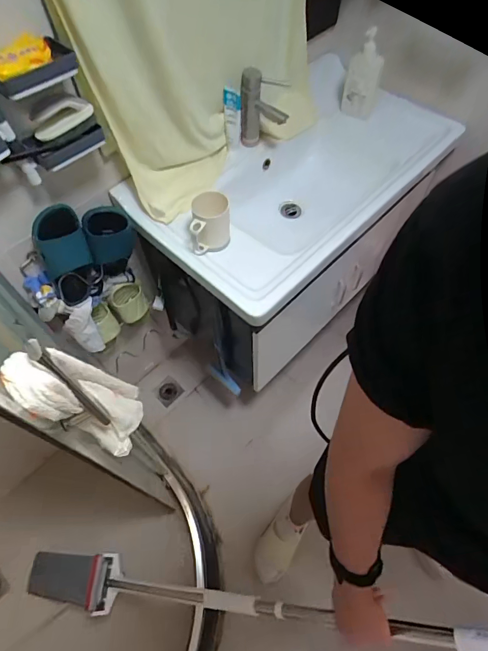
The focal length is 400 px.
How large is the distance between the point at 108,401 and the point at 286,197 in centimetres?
73.5

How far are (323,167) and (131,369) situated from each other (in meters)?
0.960

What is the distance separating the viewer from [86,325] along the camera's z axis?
39.26 inches

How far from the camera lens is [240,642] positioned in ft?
3.919

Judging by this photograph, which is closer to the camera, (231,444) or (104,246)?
(104,246)

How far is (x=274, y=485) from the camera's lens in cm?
139.1

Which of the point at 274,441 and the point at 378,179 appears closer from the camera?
the point at 378,179

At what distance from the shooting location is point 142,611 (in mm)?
1195

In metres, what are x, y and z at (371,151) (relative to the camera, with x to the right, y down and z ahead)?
(0.348, -0.476, 1.083)

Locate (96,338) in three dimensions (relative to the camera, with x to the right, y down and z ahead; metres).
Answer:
(-0.384, 0.033, 1.030)

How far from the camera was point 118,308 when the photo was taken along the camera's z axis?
42.25 inches

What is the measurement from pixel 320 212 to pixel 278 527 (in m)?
0.974

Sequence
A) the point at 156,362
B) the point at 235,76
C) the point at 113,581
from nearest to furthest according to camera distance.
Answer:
the point at 235,76, the point at 113,581, the point at 156,362

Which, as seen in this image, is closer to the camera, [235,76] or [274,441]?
[235,76]

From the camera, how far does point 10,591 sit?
51.19 inches

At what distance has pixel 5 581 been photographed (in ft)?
4.260

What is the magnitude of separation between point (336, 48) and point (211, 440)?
1.223 meters

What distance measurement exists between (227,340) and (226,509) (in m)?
0.576

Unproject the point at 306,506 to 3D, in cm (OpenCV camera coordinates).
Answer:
(16.7, 48.3, 106.9)

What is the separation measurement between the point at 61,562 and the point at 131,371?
0.622 metres

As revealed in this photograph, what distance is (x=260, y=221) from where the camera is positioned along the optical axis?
106.2cm

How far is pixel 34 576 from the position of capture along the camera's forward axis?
129.6cm

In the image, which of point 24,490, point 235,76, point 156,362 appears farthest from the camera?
point 156,362
